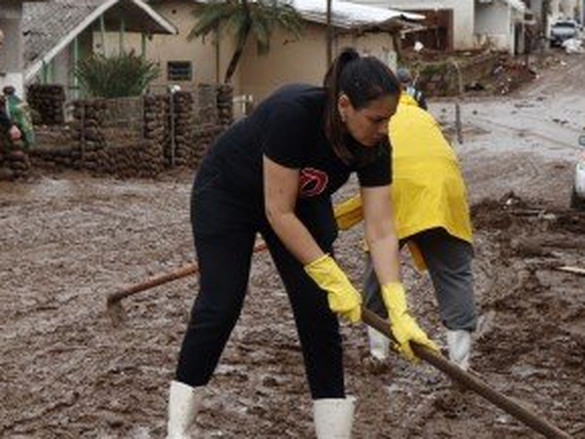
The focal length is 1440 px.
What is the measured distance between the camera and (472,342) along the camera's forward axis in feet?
26.0

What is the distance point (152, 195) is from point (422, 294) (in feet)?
32.8

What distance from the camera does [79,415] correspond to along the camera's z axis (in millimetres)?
6189

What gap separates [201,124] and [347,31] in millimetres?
15571

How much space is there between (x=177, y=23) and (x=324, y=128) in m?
38.0

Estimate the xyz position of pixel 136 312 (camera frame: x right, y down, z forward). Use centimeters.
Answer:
(-99, 59, 906)

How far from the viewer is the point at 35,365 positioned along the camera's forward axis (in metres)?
7.25

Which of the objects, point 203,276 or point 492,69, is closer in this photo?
point 203,276

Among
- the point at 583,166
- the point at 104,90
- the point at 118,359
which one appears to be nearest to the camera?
the point at 118,359

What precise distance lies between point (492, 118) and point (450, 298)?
111 feet

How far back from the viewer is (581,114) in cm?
4251

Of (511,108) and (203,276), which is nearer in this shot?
(203,276)

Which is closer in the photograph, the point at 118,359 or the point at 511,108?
the point at 118,359

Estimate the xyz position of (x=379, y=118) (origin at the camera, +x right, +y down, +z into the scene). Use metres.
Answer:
(0.29, -0.34, 4.82)

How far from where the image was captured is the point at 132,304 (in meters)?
9.42

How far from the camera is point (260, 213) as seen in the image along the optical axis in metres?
5.27

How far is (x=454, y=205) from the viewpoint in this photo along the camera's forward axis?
720 centimetres

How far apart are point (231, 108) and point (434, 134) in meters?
23.4

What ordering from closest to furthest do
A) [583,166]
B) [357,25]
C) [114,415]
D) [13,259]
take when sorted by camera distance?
[114,415]
[13,259]
[583,166]
[357,25]

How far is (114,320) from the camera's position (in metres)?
8.64

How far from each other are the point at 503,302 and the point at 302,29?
32.8 meters

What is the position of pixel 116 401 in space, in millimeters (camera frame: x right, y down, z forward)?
(-796, 825, 6472)

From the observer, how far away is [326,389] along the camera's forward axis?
5327 millimetres
